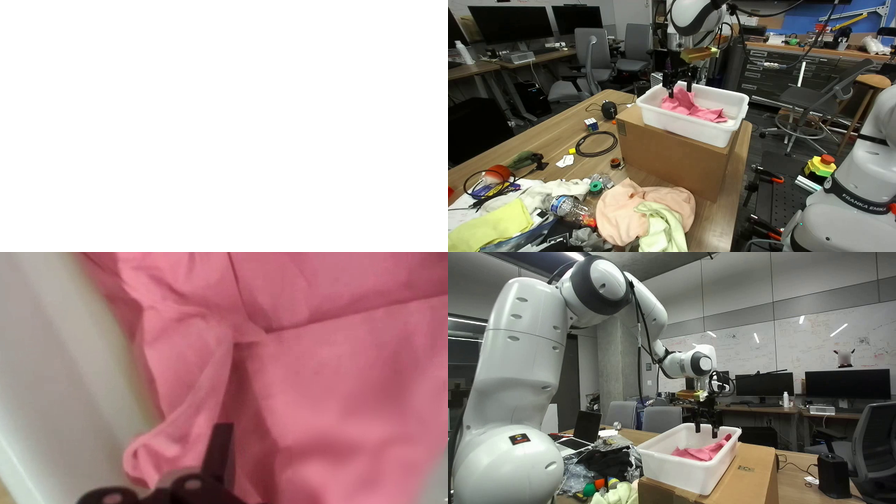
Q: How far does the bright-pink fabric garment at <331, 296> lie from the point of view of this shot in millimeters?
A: ~216 millimeters
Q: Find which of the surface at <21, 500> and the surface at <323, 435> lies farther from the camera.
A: the surface at <323, 435>
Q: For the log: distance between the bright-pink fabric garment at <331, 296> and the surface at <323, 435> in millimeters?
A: ~72 millimeters
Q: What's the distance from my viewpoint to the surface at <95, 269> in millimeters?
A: ~225 millimeters
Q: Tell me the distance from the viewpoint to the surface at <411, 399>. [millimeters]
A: ~216 millimeters
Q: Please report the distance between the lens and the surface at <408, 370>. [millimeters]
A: ~213 millimeters
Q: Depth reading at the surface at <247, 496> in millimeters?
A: ~208 millimeters
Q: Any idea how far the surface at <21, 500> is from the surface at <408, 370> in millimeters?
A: ~173 millimeters
